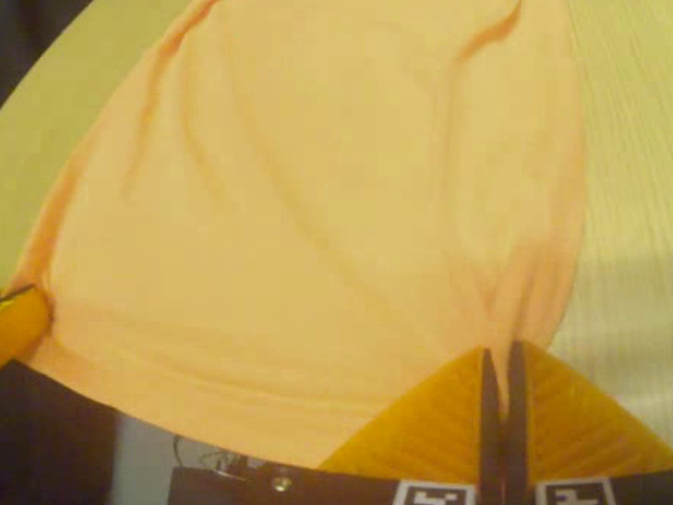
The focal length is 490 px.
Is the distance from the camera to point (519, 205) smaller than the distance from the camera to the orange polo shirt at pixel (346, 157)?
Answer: Yes
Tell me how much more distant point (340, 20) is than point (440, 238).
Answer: 10.3 centimeters
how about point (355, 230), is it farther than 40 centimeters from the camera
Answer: No
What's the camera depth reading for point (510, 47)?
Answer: 22.1 centimeters
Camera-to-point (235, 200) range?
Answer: 24.6 centimeters
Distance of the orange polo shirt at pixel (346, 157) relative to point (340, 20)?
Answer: 13.8 centimeters
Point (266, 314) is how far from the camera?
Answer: 20.7 centimeters
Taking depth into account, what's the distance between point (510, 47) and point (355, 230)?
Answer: 13.9 centimeters
